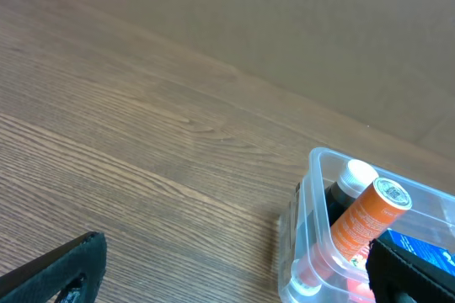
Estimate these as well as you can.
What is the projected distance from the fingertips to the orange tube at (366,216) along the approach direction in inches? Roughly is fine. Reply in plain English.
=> Approximately 3 inches.
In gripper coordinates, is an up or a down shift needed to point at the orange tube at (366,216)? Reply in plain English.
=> Go down.
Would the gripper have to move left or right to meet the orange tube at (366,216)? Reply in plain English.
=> Right!
